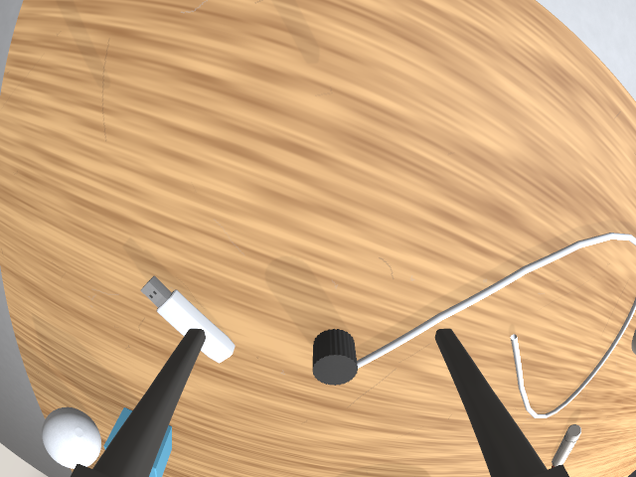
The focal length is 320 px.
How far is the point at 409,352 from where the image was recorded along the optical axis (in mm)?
154

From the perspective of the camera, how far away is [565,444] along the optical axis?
199mm

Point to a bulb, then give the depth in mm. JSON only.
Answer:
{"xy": [71, 437], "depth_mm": 156}

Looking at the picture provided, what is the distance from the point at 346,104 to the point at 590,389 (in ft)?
0.969

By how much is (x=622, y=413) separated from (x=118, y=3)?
1.831ft

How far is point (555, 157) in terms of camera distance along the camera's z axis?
0.372ft

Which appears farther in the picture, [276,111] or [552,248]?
[552,248]

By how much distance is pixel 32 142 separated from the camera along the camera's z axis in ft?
0.363

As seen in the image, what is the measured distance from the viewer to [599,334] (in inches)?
6.13

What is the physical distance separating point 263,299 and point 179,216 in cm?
5.3

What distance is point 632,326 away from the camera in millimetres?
156

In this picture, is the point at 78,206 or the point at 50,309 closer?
the point at 78,206

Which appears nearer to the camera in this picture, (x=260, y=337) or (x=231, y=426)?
(x=260, y=337)

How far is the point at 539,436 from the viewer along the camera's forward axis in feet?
0.667

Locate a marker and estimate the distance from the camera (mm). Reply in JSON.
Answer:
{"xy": [566, 445], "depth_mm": 198}

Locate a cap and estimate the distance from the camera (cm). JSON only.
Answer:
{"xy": [334, 357], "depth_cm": 13.1}

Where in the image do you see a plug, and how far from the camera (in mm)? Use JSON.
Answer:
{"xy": [188, 319], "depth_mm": 135}

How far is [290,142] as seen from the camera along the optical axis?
0.377 ft

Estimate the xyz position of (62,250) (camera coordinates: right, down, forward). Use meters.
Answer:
(-0.138, 0.007, 0.134)

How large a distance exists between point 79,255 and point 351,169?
143mm

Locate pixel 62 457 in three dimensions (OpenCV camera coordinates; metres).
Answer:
(-0.195, 0.167, 0.145)
